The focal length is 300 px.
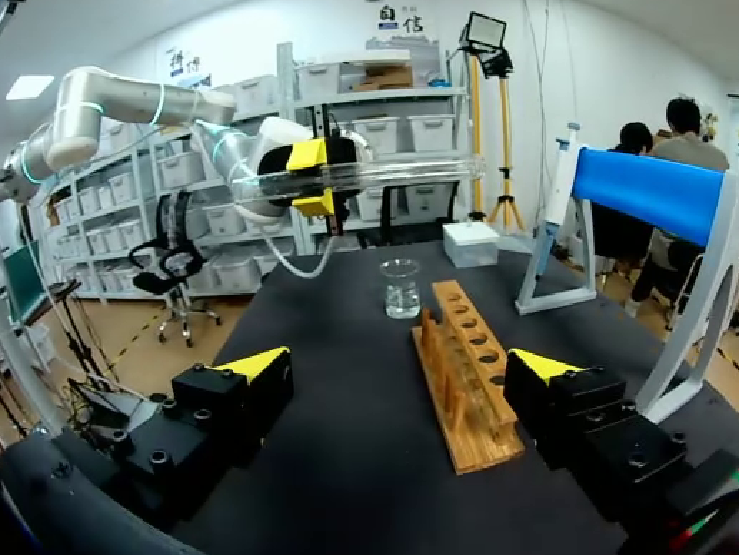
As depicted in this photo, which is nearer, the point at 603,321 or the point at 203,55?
the point at 603,321

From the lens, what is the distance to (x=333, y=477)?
0.815 feet

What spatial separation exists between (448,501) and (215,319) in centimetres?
210.2

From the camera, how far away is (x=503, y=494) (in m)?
0.199

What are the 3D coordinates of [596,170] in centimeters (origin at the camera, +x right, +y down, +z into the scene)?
(28.2, -12.8, 28.0)

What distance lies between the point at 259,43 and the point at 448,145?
71.64 inches

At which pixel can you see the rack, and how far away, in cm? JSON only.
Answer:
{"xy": [469, 371], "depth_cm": 26.6}

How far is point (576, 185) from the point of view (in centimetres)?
32.5

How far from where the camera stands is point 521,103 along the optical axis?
1987 mm

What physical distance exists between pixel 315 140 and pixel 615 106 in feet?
11.050

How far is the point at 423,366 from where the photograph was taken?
0.371 meters

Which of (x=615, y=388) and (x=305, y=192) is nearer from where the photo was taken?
(x=615, y=388)

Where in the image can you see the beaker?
[398,288]

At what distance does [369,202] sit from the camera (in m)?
1.859

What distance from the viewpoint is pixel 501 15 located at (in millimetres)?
1648

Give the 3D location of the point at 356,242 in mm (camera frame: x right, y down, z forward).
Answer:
(-91, -245, 2109)

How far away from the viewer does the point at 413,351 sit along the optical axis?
417 mm

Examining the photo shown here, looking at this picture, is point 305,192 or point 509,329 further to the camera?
point 509,329

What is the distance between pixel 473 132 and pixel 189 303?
2541mm

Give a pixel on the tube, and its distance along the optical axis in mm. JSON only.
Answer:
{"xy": [368, 173], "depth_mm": 201}
